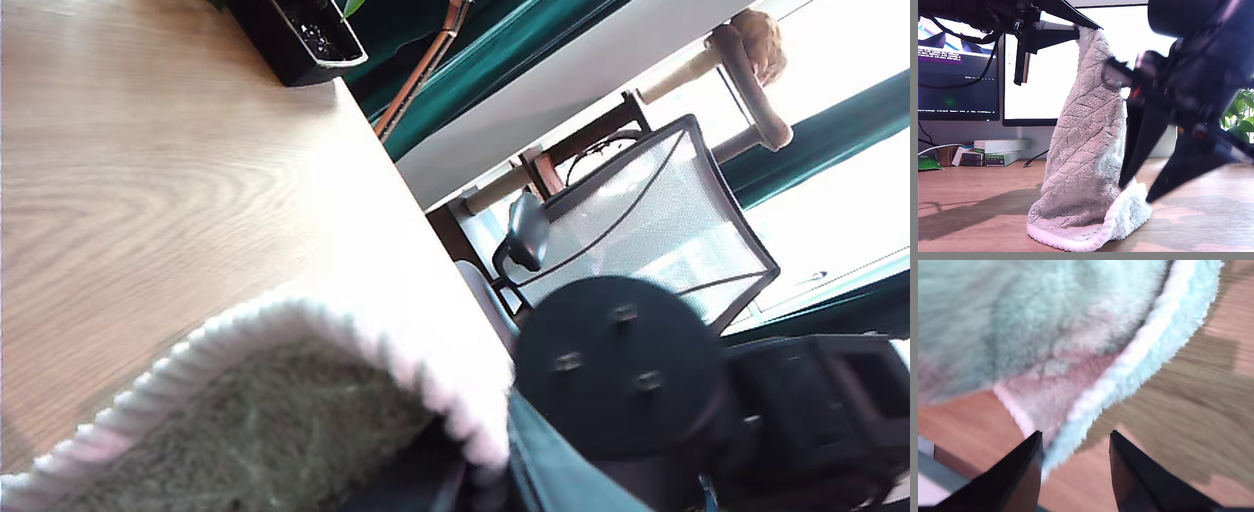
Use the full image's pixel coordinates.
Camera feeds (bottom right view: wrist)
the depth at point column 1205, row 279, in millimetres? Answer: 132 mm.
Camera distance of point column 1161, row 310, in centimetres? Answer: 14.0 cm.
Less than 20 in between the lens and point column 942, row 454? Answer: Yes.
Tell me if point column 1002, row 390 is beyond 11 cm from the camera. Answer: Yes.
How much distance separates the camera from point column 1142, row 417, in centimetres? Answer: 15.8 cm.
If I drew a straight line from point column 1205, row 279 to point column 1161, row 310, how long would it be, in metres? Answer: 0.021 m.
